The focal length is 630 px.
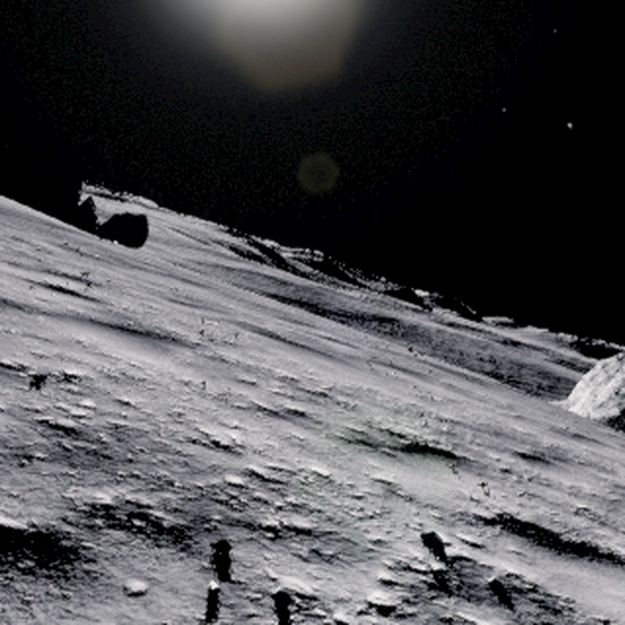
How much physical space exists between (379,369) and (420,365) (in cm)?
238

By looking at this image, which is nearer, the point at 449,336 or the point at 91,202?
the point at 91,202

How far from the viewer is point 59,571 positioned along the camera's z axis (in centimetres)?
151

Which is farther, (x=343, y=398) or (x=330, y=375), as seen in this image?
(x=330, y=375)

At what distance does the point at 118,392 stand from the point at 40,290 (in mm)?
2402

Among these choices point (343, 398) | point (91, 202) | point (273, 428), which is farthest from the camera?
point (91, 202)

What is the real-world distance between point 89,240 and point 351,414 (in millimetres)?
9389

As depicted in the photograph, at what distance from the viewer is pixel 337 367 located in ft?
20.3

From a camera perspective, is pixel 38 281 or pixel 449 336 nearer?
pixel 38 281

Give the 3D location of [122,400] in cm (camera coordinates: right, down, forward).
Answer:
(-83, 37, 284)

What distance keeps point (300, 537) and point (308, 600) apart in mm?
348

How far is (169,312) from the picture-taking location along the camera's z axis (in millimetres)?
6103

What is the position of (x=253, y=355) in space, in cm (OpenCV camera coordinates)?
(-47, 33, 523)

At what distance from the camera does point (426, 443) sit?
4067mm

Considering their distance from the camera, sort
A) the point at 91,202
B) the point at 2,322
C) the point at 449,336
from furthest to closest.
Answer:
1. the point at 449,336
2. the point at 91,202
3. the point at 2,322

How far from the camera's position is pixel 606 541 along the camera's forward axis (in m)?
3.18

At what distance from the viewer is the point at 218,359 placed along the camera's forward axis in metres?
4.57

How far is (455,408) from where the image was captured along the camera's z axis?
607 centimetres

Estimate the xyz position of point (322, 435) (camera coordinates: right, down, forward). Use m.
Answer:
(0.06, 0.63, 3.39)

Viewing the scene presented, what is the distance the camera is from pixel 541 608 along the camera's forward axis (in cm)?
213

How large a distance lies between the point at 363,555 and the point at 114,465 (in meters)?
0.86

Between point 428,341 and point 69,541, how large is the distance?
69.9m

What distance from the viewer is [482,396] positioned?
7869 mm
